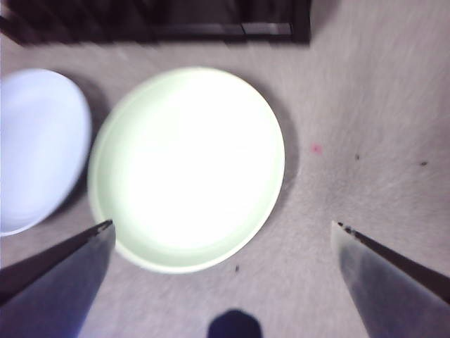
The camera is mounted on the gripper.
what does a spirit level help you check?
it helps you check whether a surface is perfectly horizontal or vertical.
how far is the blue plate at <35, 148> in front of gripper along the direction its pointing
255 millimetres more.
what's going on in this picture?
a pale green plate and a pale blue one sit on a greyish surface below a dark object, with gripper fingers at the edges.
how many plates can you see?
two plates
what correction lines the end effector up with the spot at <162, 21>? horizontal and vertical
79 millimetres to the left and 97 millimetres up, then it's aligned.
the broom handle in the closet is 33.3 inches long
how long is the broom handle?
33.3 inches
